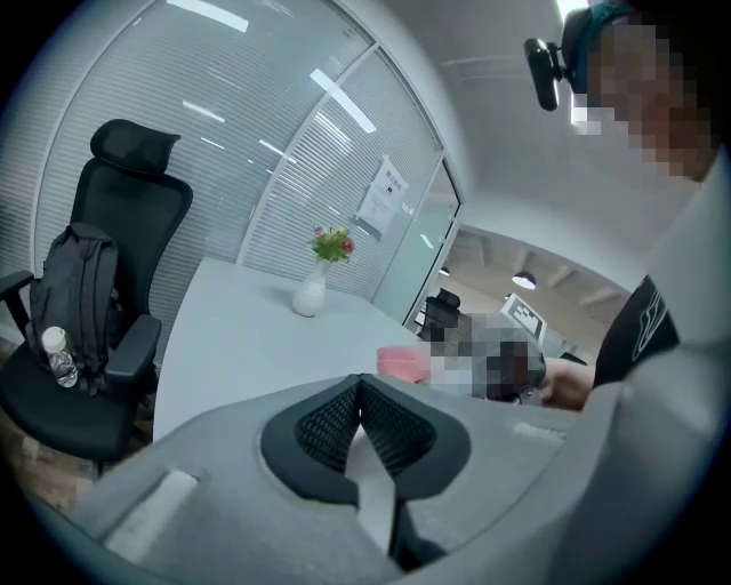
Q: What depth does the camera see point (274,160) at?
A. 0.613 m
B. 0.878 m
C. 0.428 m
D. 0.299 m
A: A
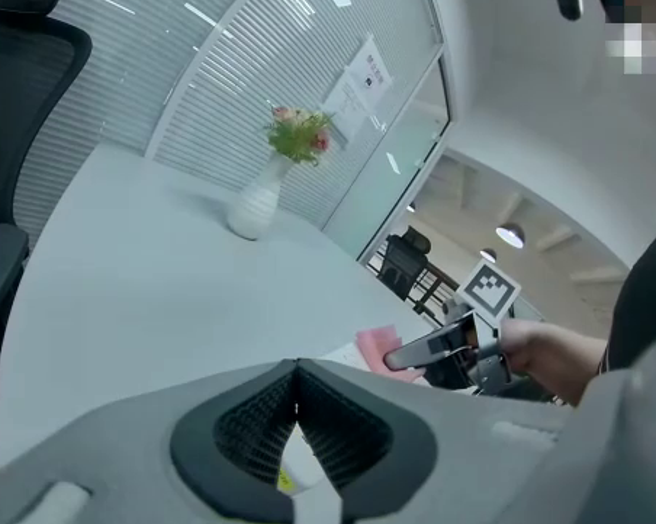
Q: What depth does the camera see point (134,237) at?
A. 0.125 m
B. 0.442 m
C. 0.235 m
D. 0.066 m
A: C
